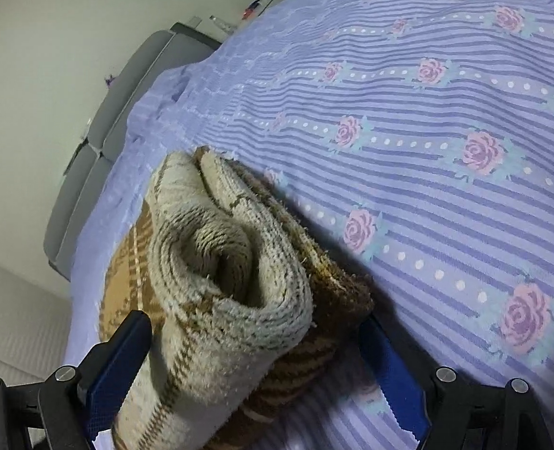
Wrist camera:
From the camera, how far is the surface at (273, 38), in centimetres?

Its depth is about 35.6 centimetres.

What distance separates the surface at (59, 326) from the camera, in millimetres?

The surface at (59, 326) sits about 1708 millimetres away.

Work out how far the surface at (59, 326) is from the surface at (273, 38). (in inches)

Close to 93.1 inches.

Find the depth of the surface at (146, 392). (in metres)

I'd estimate 0.090 metres.

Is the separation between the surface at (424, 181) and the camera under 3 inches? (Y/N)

N

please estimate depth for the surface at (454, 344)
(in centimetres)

Around 7.4 centimetres.

